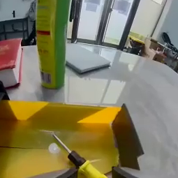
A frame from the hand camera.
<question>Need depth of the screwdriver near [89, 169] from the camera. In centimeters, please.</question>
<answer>10.0 centimeters</answer>
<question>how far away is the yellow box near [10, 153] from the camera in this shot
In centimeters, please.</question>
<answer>10.9 centimeters</answer>
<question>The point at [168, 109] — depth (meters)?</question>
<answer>0.262 meters</answer>
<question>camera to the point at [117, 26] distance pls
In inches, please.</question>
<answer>122.1 inches</answer>
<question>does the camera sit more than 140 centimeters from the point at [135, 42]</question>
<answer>yes</answer>
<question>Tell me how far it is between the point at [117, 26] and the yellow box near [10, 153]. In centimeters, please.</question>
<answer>374.9 centimeters</answer>
